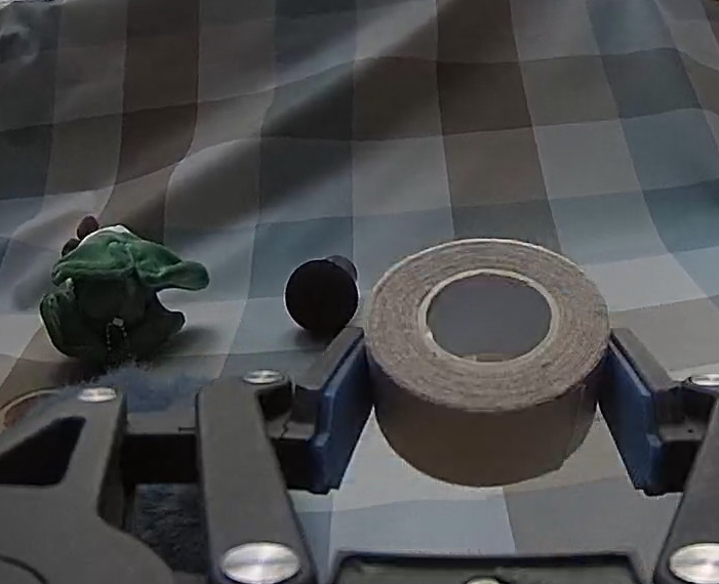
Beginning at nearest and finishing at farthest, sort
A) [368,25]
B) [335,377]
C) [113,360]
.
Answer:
1. [335,377]
2. [113,360]
3. [368,25]

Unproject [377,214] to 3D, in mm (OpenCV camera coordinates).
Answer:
(12, -49, 483)

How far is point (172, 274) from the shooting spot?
395 mm

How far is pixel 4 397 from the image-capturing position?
0.368 meters

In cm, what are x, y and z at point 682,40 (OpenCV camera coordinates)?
(25.1, -19.4, 53.8)

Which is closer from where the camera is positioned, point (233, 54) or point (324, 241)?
point (324, 241)

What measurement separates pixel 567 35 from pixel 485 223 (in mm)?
182

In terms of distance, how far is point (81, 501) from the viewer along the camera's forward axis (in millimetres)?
74

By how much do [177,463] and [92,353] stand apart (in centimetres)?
31.5

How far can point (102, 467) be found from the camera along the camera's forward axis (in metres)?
0.080

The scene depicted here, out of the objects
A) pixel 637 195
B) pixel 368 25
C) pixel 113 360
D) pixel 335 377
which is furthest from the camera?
pixel 368 25

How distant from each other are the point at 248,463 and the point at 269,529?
0.54 inches

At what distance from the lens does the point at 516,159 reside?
495 millimetres

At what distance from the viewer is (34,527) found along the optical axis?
0.065m

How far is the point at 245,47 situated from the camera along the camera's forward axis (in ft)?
1.830

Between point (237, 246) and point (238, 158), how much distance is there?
6.5 cm

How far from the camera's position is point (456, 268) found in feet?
0.431

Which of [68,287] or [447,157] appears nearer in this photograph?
[68,287]

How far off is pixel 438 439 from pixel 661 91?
463mm

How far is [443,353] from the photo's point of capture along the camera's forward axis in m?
0.120

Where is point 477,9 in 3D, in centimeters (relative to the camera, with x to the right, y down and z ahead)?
(8.6, -21.0, 54.1)

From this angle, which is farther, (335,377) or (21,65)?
(21,65)

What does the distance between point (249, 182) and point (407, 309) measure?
0.387 m
